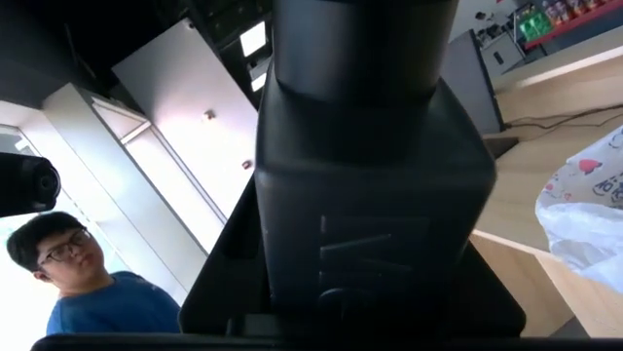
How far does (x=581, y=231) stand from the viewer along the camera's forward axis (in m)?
0.393

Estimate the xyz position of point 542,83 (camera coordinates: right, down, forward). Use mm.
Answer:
(647, -257, 883)

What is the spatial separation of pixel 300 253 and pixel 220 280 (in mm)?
25

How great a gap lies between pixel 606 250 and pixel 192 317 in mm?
478

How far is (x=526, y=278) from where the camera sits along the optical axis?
1.365 m

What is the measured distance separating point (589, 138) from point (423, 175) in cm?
88.8

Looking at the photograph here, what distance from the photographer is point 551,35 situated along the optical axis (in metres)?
2.153

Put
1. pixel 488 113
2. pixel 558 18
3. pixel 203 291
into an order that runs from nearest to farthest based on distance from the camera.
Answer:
pixel 203 291 < pixel 488 113 < pixel 558 18

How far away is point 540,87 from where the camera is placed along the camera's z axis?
89.6cm

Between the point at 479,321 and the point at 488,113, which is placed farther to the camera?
the point at 488,113

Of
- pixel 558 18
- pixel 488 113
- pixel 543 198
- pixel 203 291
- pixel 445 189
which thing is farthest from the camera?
pixel 558 18

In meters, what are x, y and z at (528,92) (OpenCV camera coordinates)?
(0.649, -0.249, 0.946)

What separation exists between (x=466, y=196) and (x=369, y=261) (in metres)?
0.022

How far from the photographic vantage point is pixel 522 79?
0.901m

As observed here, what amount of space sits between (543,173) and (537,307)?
0.992 metres

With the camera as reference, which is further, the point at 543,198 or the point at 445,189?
the point at 543,198

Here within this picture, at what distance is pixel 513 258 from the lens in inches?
53.11

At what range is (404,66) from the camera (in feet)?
0.179

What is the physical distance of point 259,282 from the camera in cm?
7.4

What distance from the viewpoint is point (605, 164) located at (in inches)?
19.46

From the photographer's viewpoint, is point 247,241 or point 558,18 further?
point 558,18

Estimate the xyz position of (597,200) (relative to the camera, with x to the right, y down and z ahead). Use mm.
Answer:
(460, 39, 510)
